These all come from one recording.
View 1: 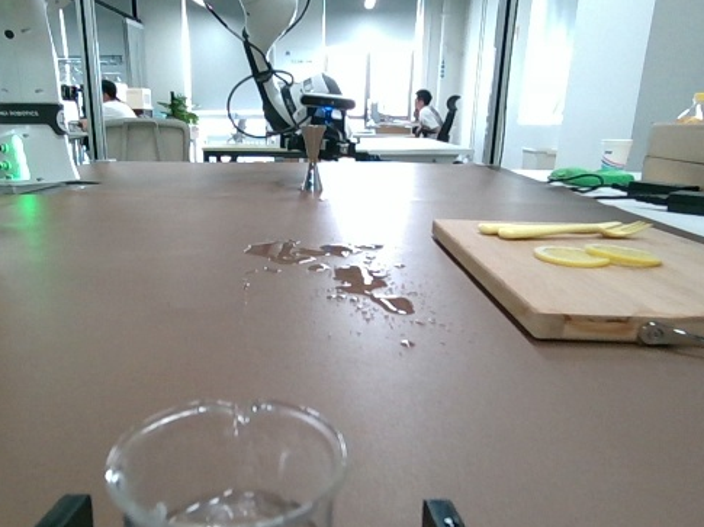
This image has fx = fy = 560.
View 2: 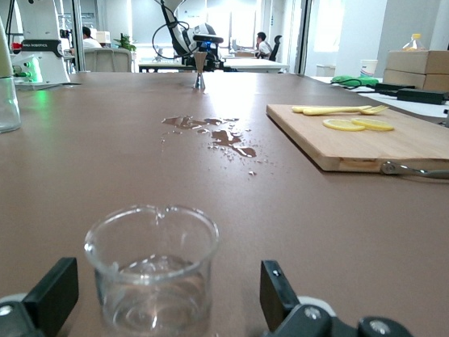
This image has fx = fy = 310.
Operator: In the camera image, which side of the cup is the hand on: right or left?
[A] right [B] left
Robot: [A] right
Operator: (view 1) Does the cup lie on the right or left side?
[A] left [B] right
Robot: [A] left
